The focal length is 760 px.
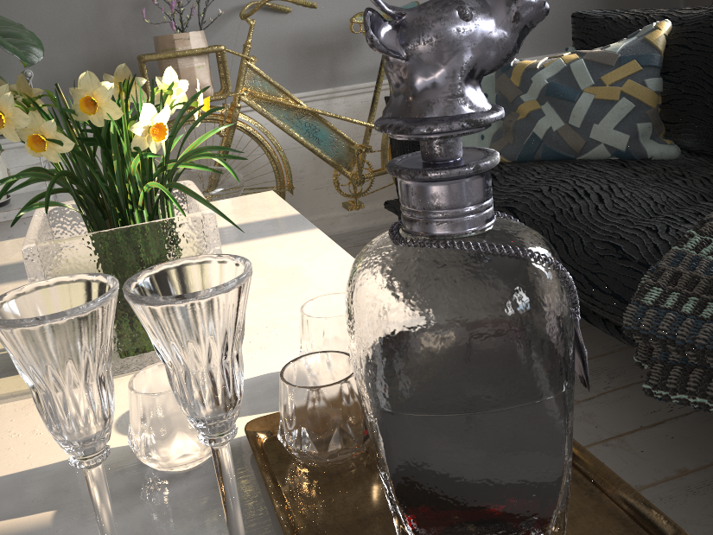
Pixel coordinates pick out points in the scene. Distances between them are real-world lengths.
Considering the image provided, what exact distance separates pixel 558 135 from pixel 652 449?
907 millimetres

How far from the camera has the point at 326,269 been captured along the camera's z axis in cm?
117

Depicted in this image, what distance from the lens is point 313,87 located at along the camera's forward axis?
9.85 ft

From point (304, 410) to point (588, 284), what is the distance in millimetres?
1056

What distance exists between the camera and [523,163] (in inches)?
84.1

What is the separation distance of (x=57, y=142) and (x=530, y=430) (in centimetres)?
59

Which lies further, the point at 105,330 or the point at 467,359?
the point at 105,330

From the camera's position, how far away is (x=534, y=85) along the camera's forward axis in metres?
2.11

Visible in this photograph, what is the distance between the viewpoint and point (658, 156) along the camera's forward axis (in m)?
2.00

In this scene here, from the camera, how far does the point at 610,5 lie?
332 centimetres

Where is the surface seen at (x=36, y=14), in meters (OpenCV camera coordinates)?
(-1.12, -0.89, 2.62)

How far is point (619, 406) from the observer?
1.66m

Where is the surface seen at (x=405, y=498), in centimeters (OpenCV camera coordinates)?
(3, 14, 49)

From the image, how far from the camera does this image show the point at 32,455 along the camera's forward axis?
2.46 feet

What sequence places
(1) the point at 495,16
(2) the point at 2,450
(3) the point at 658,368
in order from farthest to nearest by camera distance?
(3) the point at 658,368, (2) the point at 2,450, (1) the point at 495,16

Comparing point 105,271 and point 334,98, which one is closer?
point 105,271

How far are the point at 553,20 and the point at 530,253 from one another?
3085mm

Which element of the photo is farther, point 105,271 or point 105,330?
point 105,271

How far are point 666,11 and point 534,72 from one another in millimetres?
434

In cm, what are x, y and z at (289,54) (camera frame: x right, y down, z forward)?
(-26, -83, 294)

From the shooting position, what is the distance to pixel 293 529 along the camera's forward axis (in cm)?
58

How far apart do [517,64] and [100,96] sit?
159cm

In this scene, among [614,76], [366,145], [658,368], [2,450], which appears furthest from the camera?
[366,145]
